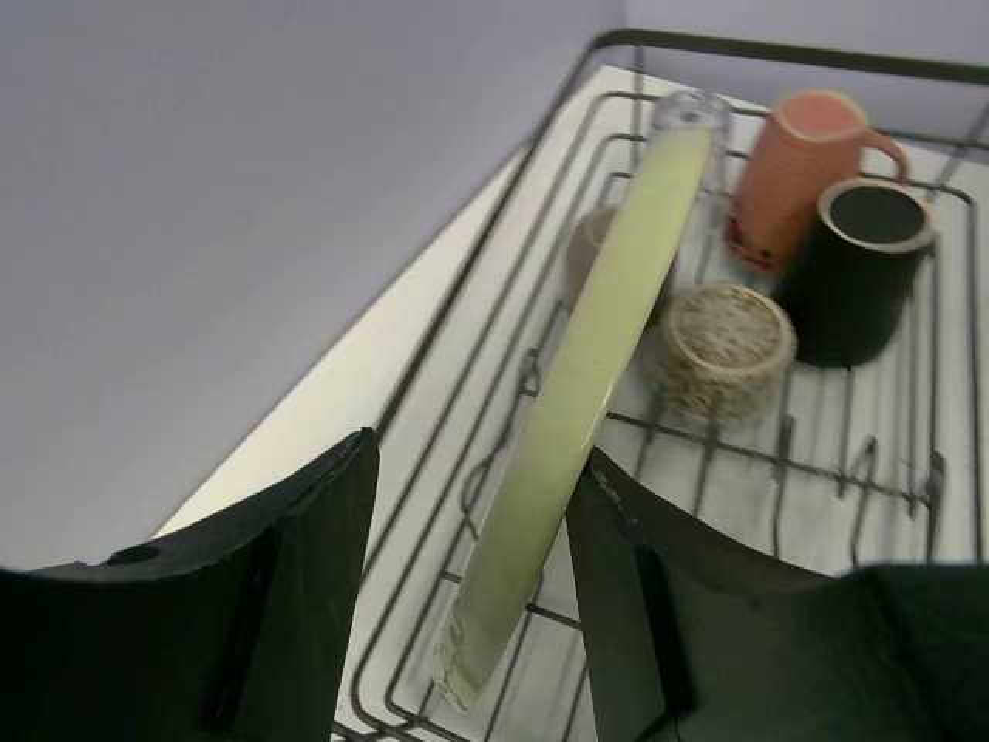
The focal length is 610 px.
In a left-right mirrored copy of this photo, which side shows the pink mug, right or left? Answer: Left
Ranking the objects by how close they appear to the image's bottom edge, closest first, does the speckled brown cup seen at (719, 356) rank above the pink mug? Answer: Yes
If the pink mug were pushed directly toward the centre of the photo, which way would it move in the image, right or left? Answer: Left
